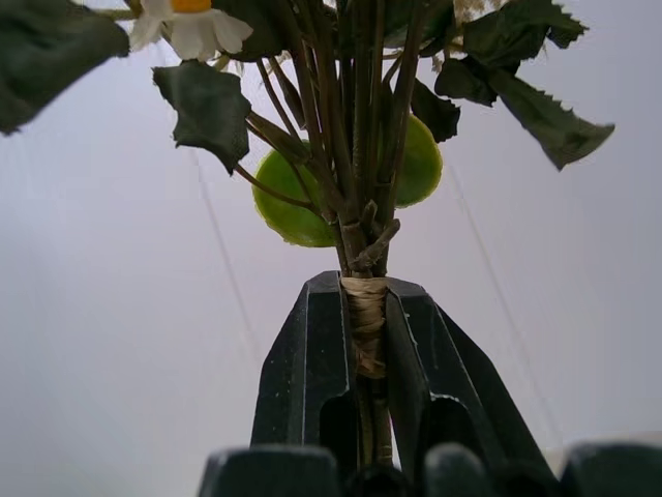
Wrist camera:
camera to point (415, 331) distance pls about 73 mm
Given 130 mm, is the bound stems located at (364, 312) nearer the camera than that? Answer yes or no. yes
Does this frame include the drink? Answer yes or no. no
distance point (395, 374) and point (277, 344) about 24 mm
